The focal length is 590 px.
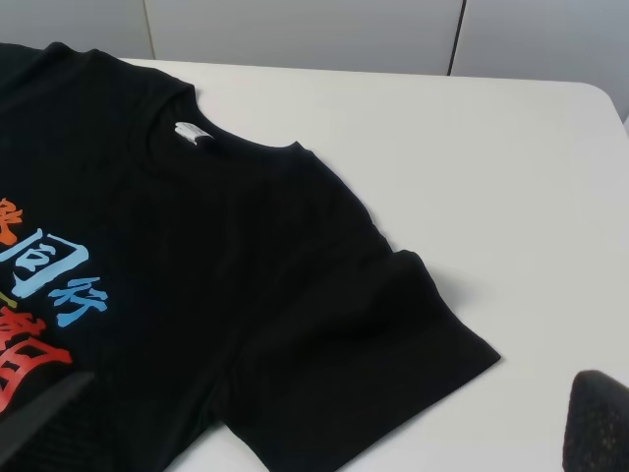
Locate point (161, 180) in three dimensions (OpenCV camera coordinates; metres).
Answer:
(-0.133, -0.053, 0.527)

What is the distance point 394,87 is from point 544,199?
0.210m

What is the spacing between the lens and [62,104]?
596 millimetres

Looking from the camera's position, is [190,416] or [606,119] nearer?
[190,416]

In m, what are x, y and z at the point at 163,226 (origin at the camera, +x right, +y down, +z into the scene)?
(-0.122, -0.011, 0.490)

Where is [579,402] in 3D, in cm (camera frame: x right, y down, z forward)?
(4.9, 3.0, 10.9)

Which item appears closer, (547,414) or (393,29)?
(547,414)

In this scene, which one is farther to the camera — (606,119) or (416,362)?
(606,119)

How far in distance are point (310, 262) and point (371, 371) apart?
0.341ft

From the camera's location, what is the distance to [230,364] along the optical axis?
40.3 centimetres

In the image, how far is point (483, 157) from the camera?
0.565 meters

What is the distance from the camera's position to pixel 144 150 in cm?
55.3

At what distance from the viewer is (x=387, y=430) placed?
37.7 cm

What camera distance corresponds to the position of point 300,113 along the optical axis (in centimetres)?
60.5

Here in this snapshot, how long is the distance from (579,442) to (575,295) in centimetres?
38.1

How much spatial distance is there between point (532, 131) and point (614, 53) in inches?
9.37

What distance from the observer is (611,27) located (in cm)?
71.3

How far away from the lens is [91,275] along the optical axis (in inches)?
17.89

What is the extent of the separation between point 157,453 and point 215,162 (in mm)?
270

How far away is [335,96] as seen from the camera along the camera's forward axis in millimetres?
627

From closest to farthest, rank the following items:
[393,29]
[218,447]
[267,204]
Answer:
[218,447] → [267,204] → [393,29]

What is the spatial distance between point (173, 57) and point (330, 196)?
0.374 m

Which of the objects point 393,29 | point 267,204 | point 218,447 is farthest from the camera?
point 393,29
